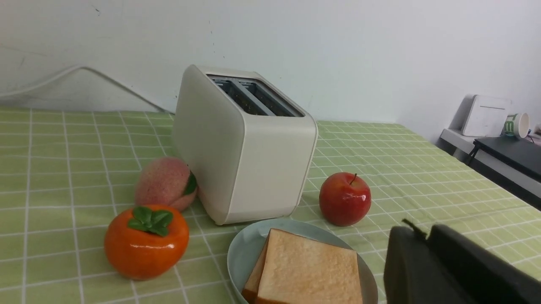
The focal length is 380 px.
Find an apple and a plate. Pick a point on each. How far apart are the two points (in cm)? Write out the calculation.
Apple: at (344, 192), depth ≈ 55.2 cm
Plate: at (248, 241), depth ≈ 49.4 cm
Gap across the image ≈ 14.7 cm
Depth gap = 55.2 - 49.4 = 5.8 cm
Total distance = sqrt(gap across the image^2 + depth gap^2) = sqrt(14.7^2 + 5.8^2) = 15.8 cm
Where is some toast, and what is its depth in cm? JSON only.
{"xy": [310, 268], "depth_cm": 43.7}
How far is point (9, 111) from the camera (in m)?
0.628
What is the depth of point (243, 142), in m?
0.434
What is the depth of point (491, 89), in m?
1.212
